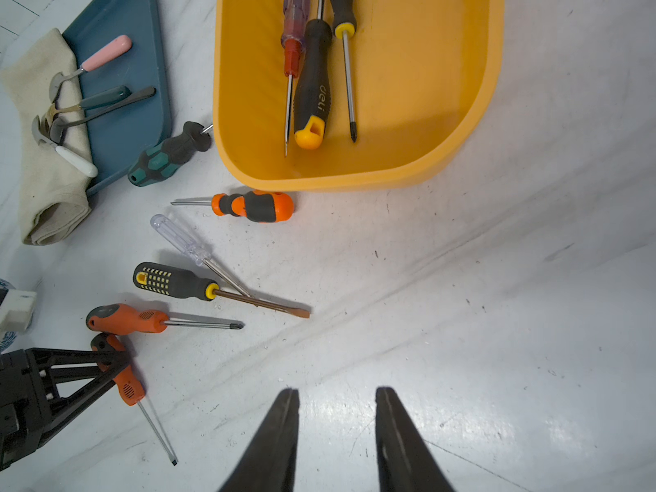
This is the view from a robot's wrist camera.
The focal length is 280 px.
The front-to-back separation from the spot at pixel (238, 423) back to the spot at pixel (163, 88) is 5 cm.
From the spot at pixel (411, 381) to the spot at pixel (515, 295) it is 8 cm.
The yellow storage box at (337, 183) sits 14 cm from the camera.
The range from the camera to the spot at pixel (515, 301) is 16 cm.
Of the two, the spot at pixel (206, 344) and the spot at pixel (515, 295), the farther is the spot at pixel (206, 344).
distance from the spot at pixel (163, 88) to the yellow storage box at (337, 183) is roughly 27 cm
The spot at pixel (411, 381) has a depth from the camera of 19 cm.
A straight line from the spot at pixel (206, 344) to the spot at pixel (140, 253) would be 13 cm long.
